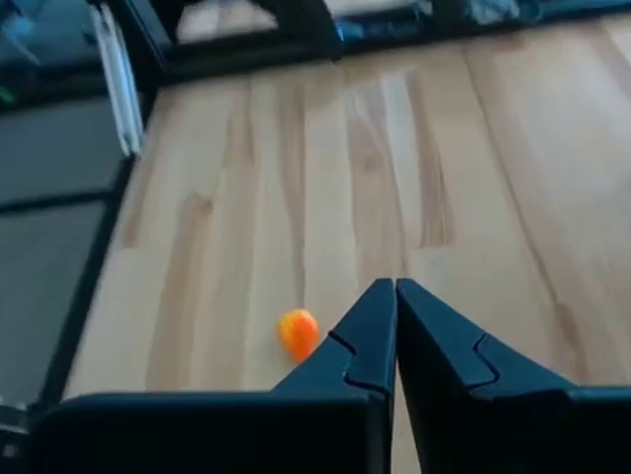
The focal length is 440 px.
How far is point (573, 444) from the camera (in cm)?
3.6
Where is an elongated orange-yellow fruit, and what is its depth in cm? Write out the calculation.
Position in the image: (298, 324)
Opposite edges: (284, 347), (313, 319)
Span in the image = sqrt((313 - 284)^2 + (347 - 319)^2) = 40 px
Physical span: about 2.8 cm
Distance from the camera = focal length * physical span / span in the image = 440 * 2.8 / 40 = 30.8 cm
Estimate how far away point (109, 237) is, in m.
0.42
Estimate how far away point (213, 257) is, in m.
0.39
